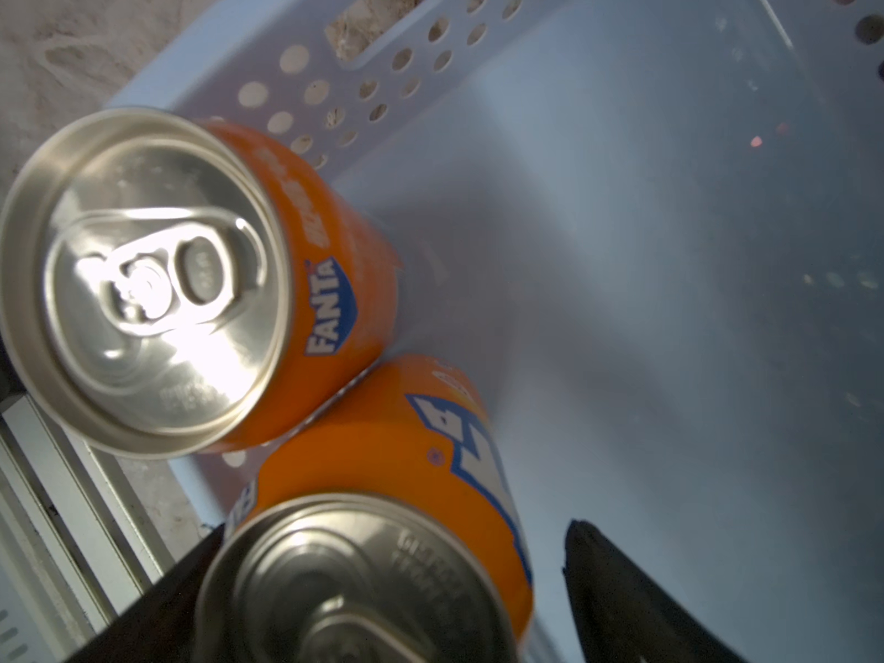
Operator: Give the two-axis move, ignoring depth, that centers the gripper on the orange can at [195, 282]. In centimeters, please. A rough figure will do.
Robot: 4 left and 7 up
Operator: What is the distance between the camera and the orange can at [195, 282]? In centimeters, please. A rough figure will do.
Robot: 6
